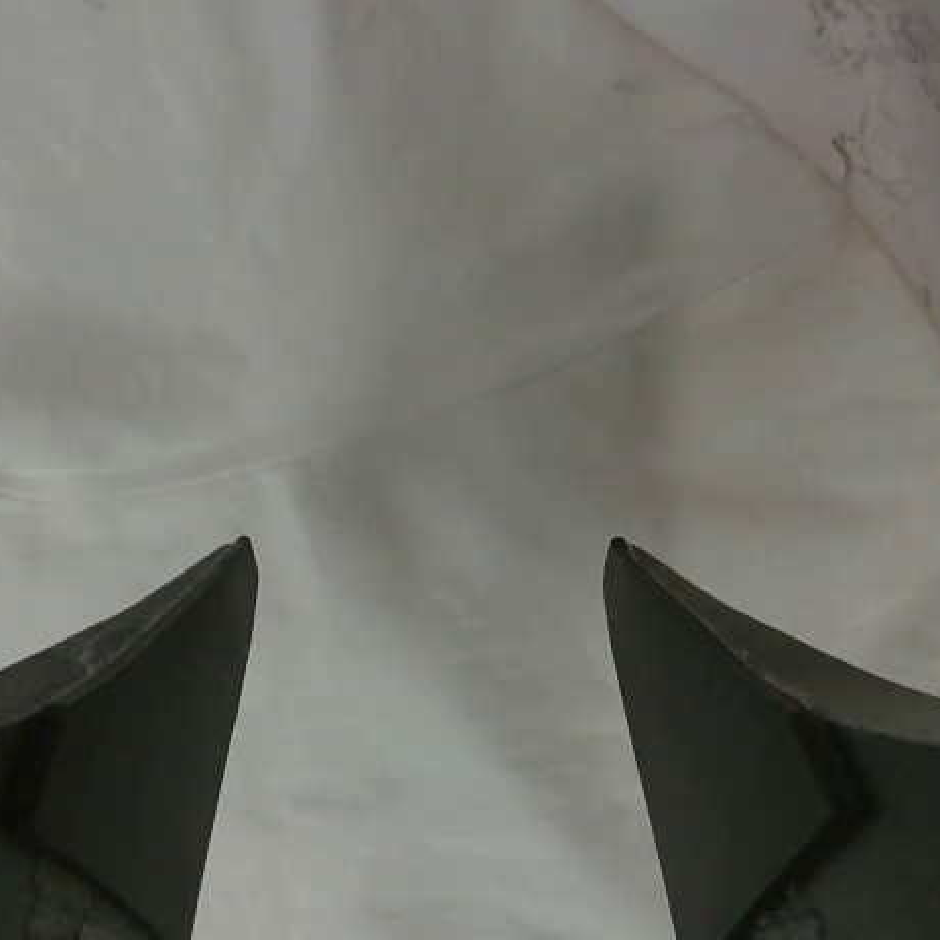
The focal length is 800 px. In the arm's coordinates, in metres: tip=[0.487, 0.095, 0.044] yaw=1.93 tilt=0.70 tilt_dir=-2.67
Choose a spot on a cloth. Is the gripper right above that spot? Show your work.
Cloth: pixel (396, 275)
Spot straight below the gripper: (440, 525)
Gap right in the picture ≈ -0.008 m
Gap up in the picture ≈ 0.054 m
Picture right, in the arm's axes = (cos(yaw), sin(yaw)) = (cos(1.93), sin(1.93)) = (-0.352, 0.936)
Picture up, in the arm's axes = (-sin(yaw), cos(yaw)) = (-0.936, -0.352)
Move = gap right × picture right + gap up × picture up = -0.008 × (-0.352, 0.936) + 0.054 × (-0.936, -0.352) = (-0.048, -0.026) m
Goal = tip + move = (0.487, 0.095) + (-0.048, -0.026) = (0.439, 0.069) m
Distance to move = √((-0.048)² + (-0.026)²) = 0.055 m
Lined up (within 0.02 m)? 0.055 ≥ 0.02, so no
